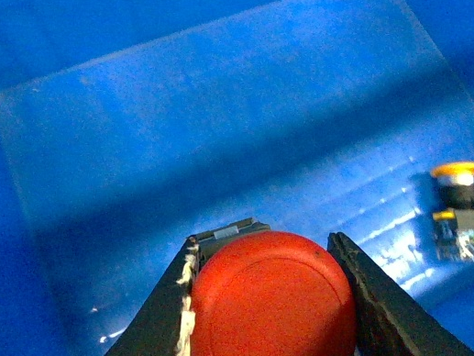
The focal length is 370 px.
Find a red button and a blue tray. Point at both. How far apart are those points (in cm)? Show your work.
Red button: pixel (274, 305), depth ≈ 7.5 cm
Blue tray: pixel (303, 112), depth ≈ 32.8 cm
Gap in the image plane ≈ 9.3 cm
Depth gap = 32.8 - 7.5 = 25.3 cm
Total distance = sqrt(gap in the image plane^2 + depth gap^2) = sqrt(9.3^2 + 25.3^2) = 27.0 cm
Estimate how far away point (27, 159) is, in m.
0.283
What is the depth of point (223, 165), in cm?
30.4
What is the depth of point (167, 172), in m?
0.297
